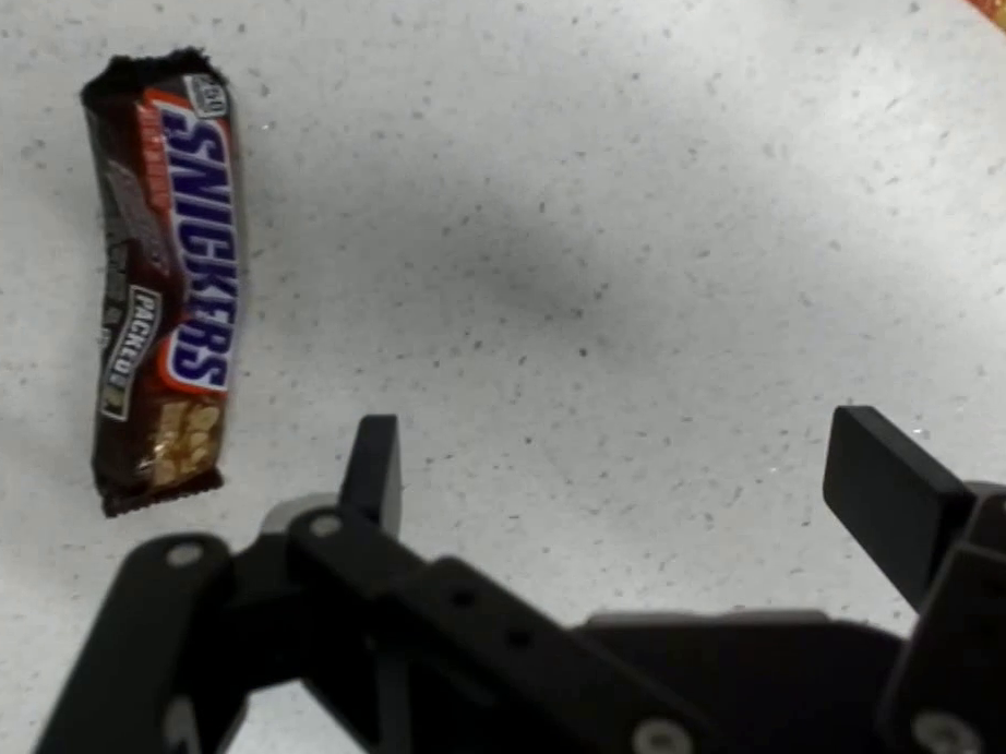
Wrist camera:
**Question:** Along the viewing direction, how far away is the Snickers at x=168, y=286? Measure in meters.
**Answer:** 0.210 meters.

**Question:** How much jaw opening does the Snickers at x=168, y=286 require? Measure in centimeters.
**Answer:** It measures about 3.9 centimeters.

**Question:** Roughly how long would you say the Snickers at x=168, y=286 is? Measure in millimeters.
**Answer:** About 120 millimeters.

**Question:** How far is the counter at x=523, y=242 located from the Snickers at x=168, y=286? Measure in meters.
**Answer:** Close to 0.095 meters.

